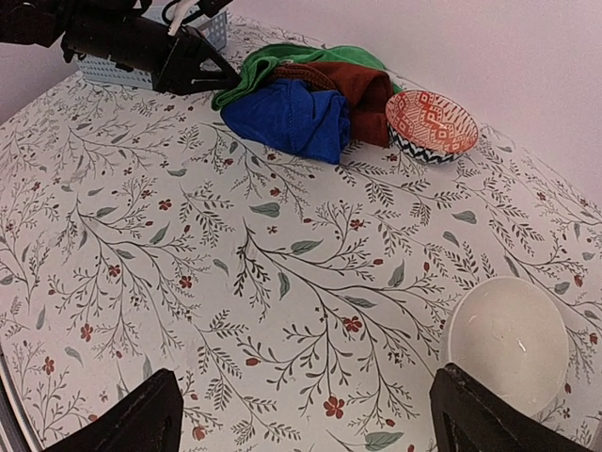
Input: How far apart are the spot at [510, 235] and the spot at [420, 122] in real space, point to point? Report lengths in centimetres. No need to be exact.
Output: ~19 centimetres
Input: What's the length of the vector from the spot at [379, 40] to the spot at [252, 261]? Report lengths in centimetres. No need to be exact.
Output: ~43 centimetres
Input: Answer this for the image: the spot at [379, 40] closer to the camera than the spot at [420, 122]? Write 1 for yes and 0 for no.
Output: 0
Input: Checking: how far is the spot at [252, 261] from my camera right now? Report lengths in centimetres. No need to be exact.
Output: ~31 centimetres
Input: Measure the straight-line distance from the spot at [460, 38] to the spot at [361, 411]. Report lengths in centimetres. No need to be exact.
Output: ~48 centimetres
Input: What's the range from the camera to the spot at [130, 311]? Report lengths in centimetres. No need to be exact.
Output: ~28 centimetres
